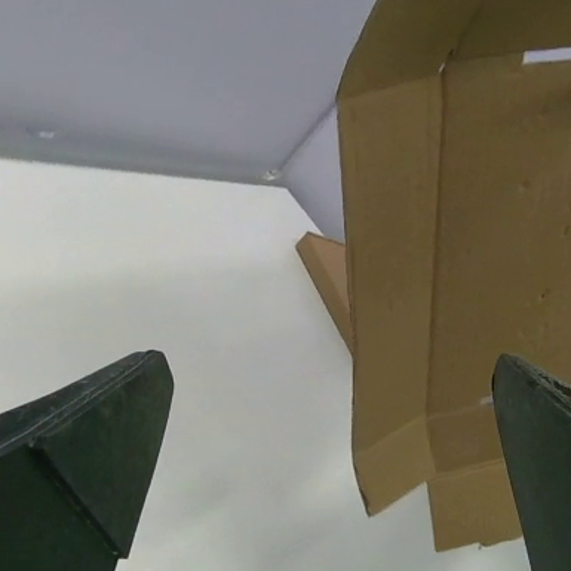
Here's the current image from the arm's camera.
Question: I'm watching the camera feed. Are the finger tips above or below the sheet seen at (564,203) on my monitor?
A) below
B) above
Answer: A

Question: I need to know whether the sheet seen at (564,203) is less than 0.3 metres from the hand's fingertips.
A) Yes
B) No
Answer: A

